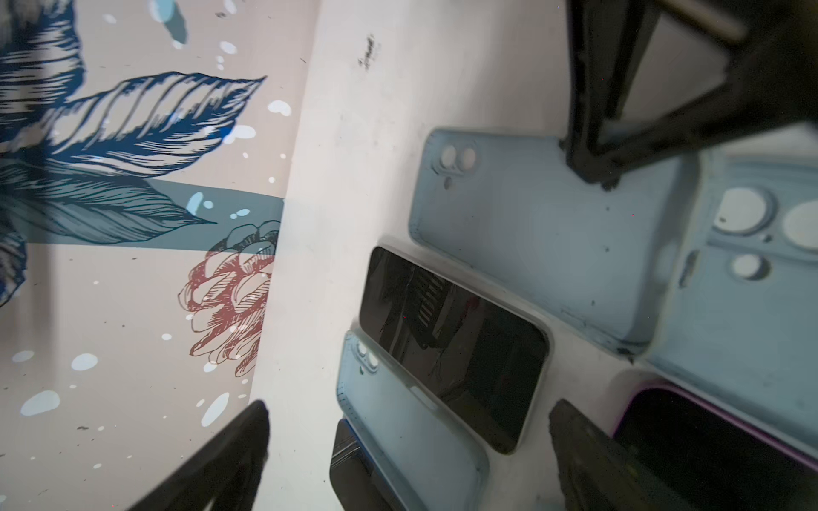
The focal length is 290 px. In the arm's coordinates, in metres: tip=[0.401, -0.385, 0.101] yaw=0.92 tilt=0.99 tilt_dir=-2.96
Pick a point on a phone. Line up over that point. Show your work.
Phone: pixel (475, 352)
Going straight down, the gripper lands at: (520, 369)
Error right in the picture: about -0.027 m
Error up in the picture: about 0.004 m
Picture right, in the arm's axes = (cos(yaw), sin(yaw)) = (cos(0.92), sin(0.92)) = (0.606, 0.796)
Picture up, in the arm's axes = (-sin(yaw), cos(yaw)) = (-0.796, 0.606)
Move = error right * picture right + error up * picture up = -0.027 * (0.606, 0.796) + 0.004 * (-0.796, 0.606) = (-0.020, -0.019) m
New position = tip + move = (0.401, -0.385) + (-0.020, -0.019) = (0.381, -0.404) m
Distance to move = sqrt((-0.020)^2 + (-0.019)^2) = 0.028 m
Lined up already (within 0.02 m)? 0.028 >= 0.02, so no
